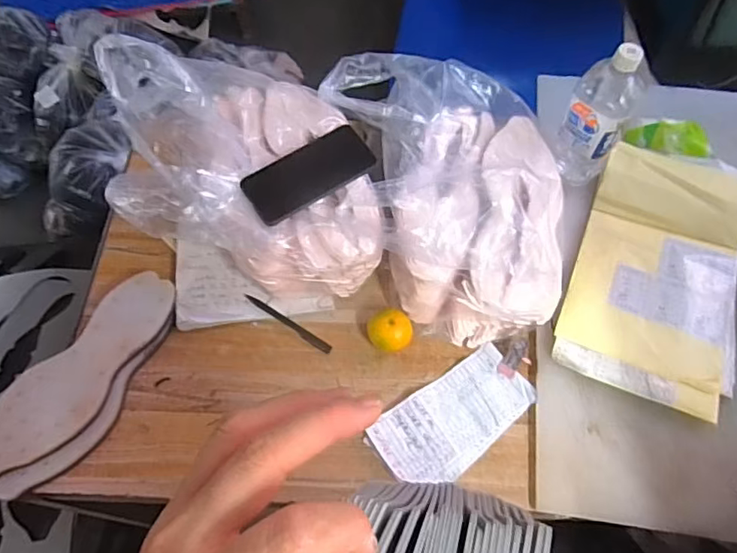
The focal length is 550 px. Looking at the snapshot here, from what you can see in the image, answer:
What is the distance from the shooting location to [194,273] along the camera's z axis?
0.76m

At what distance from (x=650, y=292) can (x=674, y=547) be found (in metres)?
0.52

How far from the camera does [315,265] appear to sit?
676 millimetres

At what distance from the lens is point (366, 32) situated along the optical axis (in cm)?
203.2

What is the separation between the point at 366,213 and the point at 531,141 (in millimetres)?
239

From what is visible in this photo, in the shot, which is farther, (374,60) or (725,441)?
(374,60)

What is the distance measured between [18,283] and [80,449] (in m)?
0.55

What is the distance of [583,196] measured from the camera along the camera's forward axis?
80.1cm

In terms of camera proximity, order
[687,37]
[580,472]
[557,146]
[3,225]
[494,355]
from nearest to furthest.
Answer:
[580,472], [494,355], [557,146], [687,37], [3,225]

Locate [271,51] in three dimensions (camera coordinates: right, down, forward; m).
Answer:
(-0.303, -0.704, 1.722)

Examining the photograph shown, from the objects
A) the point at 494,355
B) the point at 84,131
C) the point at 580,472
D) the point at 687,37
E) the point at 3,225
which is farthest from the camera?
the point at 3,225

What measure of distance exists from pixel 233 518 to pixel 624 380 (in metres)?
0.60

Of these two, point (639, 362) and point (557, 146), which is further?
point (557, 146)

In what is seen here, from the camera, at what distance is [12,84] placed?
161.1 centimetres

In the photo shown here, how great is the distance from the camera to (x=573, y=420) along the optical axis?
66.1 cm

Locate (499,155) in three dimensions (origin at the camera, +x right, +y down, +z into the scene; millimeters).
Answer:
(173, -159, 724)

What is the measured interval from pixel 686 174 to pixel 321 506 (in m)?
0.78

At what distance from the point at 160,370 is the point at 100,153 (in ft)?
2.64

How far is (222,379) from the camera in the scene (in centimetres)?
71.2

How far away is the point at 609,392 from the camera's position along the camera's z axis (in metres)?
0.67

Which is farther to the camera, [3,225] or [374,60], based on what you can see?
[3,225]

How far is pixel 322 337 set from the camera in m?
0.73

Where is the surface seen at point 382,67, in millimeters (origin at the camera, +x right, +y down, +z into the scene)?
(18, -283, 747)
